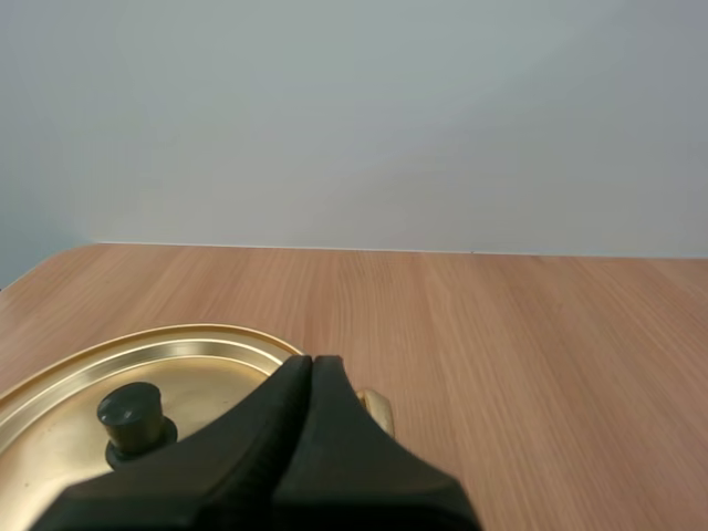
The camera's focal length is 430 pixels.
**How far are the spot at x=106, y=309 and the spot at x=564, y=270 from each other?
(1) 46.9 cm
(2) 69.4 cm**
(1)

**How far are the spot at x=113, y=45 and the spot at x=562, y=222 from each other?
(1) 71.9 cm
(2) 104.5 cm
(3) 49.5 cm**
(3)

**How far are the spot at x=491, y=157 and the spot at x=417, y=50 from each other?
(1) 27.0 cm
(2) 55.3 cm
(3) 13.2 cm**
(3)

**is the spot at x=564, y=270 behind the spot at x=417, y=50 depth-wise
(1) No
(2) Yes**
(2)

**Report the depth difference of the spot at x=652, y=251 with respect to the spot at x=113, y=45.
(1) 10.0 cm
(2) 15.5 cm
(3) 6.4 cm**
(1)

**what depth is the spot at x=491, y=157 at
(1) 27.7 cm
(2) 73.1 cm
(3) 45.0 cm
(4) 118.7 cm**
(3)

**Depth-wise, how much farther is the spot at x=562, y=222 than the spot at x=106, y=309?
(1) 13.0 cm
(2) 19.0 cm
(3) 27.6 cm
(4) 8.9 cm**
(4)

